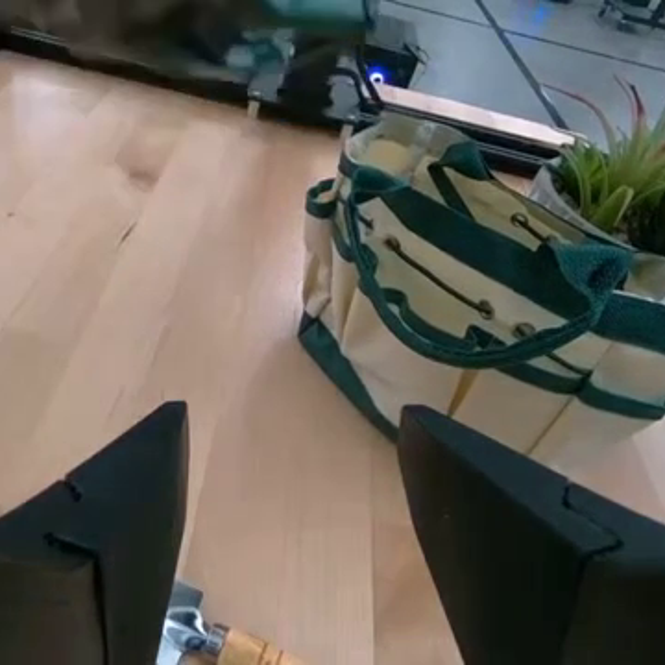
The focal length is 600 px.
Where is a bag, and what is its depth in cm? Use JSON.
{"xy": [488, 316], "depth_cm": 27.4}
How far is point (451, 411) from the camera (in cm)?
31.2
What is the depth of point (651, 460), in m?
0.394
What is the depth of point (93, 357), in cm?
36.5
